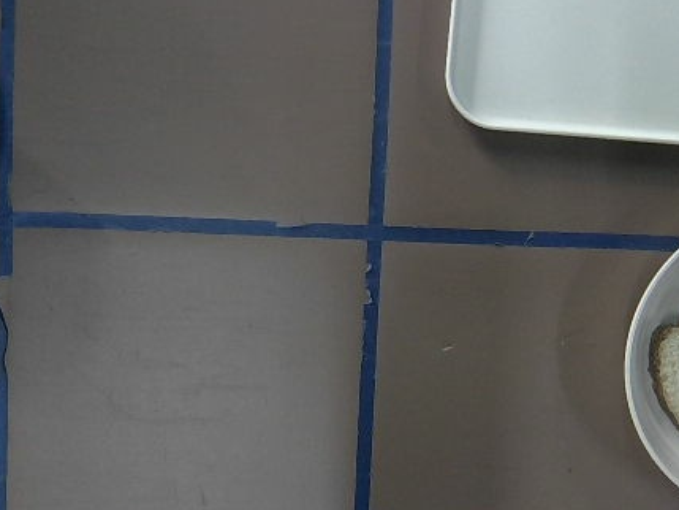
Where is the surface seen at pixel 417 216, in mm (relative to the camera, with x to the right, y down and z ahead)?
(51, -25, 480)

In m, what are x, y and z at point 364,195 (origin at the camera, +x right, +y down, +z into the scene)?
(0.016, -0.039, 0.479)

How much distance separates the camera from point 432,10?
0.475 meters

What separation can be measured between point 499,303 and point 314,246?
127mm

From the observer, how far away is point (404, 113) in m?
0.477

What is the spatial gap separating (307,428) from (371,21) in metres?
0.269

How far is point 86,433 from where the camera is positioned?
48.2 cm

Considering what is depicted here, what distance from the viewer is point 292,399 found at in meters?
0.484

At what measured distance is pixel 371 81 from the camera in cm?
47.6

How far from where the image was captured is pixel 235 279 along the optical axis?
0.480 meters

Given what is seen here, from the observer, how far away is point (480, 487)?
0.487 m

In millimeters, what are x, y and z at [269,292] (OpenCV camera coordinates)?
(-46, 25, 481)

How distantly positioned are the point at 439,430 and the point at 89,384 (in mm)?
234

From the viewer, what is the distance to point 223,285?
1.575 feet

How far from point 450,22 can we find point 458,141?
7.4 centimetres

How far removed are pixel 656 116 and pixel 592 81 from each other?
4.7 centimetres

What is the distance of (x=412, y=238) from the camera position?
1.577 ft

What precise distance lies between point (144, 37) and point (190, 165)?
0.087 m
